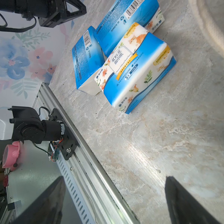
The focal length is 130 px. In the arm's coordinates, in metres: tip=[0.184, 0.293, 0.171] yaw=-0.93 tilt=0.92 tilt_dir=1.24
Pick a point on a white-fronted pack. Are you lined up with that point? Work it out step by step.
White-fronted pack: at (136, 63)
Going straight down, the gripper lands at: (173, 163)
Error right in the picture ~ -0.028 m
Error up in the picture ~ 0.157 m
Picture right, in the arm's axes = (cos(yaw), sin(yaw)) = (cos(-0.93), sin(-0.93)) = (0.598, -0.802)
Picture up, in the arm's axes = (-sin(yaw), cos(yaw)) = (0.802, 0.598)
Move = error right * picture right + error up * picture up = -0.028 * (0.598, -0.802) + 0.157 * (0.802, 0.598) = (0.109, 0.116) m
Goal = tip + move = (0.184, 0.293) + (0.109, 0.116) = (0.293, 0.409) m
Length of the move = sqrt(0.109**2 + 0.116**2) = 0.159 m
Lined up (within 0.02 m)? 0.159 >= 0.02, so no
